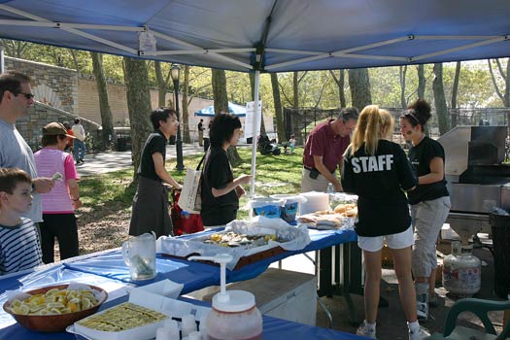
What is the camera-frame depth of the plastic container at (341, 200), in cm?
439.1
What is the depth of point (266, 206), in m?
3.609
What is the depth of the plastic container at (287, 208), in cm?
370.5
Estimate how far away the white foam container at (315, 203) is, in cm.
415.6
